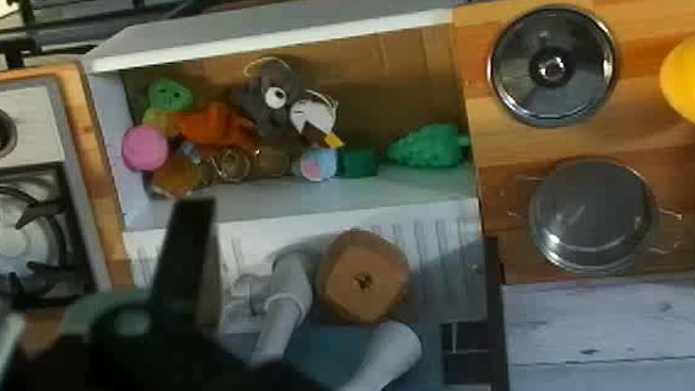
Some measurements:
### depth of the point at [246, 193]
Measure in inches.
34.6

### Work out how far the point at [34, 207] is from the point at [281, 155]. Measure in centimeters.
24.2

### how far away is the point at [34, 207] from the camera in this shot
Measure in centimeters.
85.9

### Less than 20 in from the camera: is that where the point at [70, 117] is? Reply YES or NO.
NO

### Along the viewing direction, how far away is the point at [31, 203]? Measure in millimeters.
858

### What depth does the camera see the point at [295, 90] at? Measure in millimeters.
834

